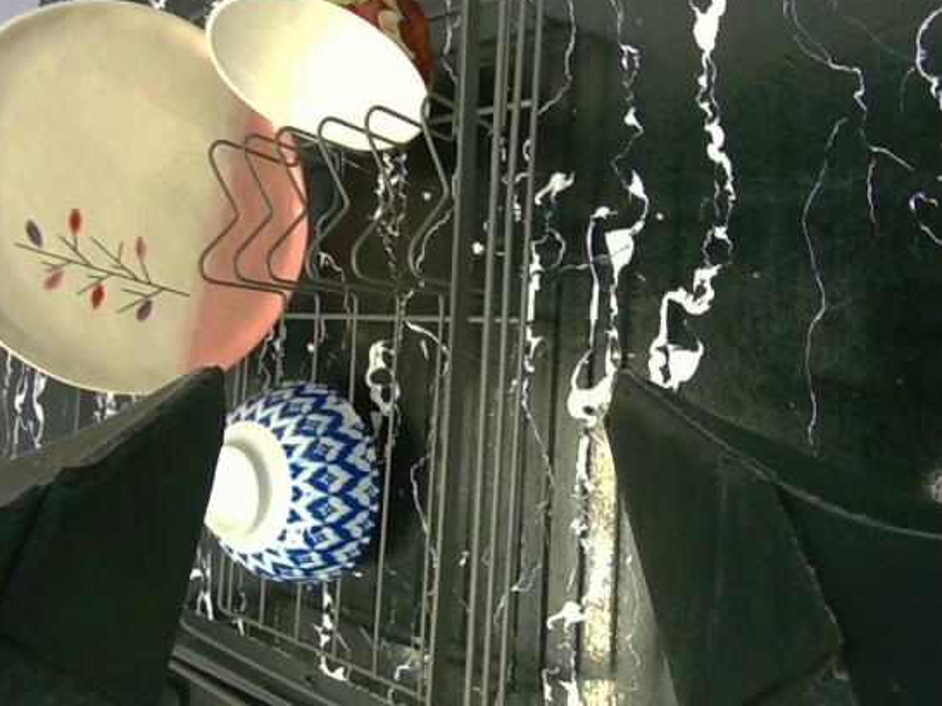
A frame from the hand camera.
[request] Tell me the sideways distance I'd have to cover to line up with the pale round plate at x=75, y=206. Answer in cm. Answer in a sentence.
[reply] The side-to-side move that centers the gripper on the pale round plate at x=75, y=206 is 17.2 centimeters to the left.
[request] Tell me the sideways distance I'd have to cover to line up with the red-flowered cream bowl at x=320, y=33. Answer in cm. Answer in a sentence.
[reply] The side-to-side move that centers the gripper on the red-flowered cream bowl at x=320, y=33 is 4.2 centimeters to the left.
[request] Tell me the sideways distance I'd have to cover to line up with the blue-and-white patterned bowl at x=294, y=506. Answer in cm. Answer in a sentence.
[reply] The side-to-side move that centers the gripper on the blue-and-white patterned bowl at x=294, y=506 is 6.1 centimeters to the left.
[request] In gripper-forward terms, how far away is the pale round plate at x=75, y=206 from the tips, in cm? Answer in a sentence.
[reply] Projected onto the approach axis, the distance from the fingertips to the pale round plate at x=75, y=206 comes to 17.5 centimeters.
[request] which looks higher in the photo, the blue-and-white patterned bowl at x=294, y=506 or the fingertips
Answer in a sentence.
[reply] The fingertips are higher in the photo.
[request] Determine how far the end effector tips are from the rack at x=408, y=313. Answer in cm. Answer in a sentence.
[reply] From the fingertips, the distance to the rack at x=408, y=313 comes to 24.6 centimeters.
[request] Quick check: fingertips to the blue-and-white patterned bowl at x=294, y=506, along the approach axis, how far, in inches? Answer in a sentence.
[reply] Along the gripper's pointing direction, the blue-and-white patterned bowl at x=294, y=506 lies ahead of the fingertips by 2.3 inches.
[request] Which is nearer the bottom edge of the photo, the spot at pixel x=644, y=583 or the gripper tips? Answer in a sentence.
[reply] The spot at pixel x=644, y=583 is nearer the bottom of the photo than the gripper tips.
